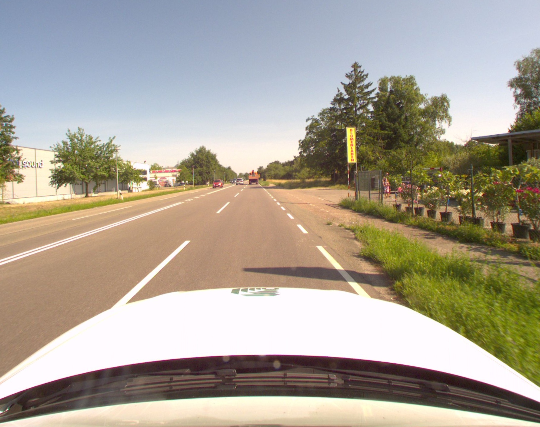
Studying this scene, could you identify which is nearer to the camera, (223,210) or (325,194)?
(223,210)

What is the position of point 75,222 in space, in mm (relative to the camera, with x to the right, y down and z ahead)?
(-8009, 358, 11724)

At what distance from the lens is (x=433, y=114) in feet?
158

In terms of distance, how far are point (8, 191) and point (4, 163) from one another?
6.20 metres

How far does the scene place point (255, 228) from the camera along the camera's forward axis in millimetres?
9037

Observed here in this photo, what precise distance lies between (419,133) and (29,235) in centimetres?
5366

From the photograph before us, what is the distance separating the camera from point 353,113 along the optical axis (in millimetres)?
40408

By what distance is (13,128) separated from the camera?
22.5 metres

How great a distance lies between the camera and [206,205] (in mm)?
17039

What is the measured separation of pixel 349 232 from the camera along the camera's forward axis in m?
8.55

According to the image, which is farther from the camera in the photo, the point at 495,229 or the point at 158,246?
the point at 495,229

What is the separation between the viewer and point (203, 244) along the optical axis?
708cm

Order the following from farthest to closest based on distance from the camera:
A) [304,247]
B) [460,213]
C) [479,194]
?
[460,213] > [479,194] > [304,247]

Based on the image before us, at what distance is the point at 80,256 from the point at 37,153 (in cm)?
5756

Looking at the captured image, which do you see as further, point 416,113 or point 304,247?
point 416,113

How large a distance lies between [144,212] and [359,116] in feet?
109

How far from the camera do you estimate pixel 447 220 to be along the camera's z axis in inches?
389

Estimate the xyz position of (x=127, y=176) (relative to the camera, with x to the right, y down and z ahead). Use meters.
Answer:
(-24.37, -6.25, 48.25)

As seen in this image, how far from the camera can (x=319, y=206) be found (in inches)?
632

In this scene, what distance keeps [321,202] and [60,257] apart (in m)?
15.4

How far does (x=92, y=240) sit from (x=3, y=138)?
76.4ft

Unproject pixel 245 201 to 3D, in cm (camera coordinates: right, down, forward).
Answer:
(-166, -79, 1943)

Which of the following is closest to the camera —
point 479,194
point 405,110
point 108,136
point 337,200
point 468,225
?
point 468,225
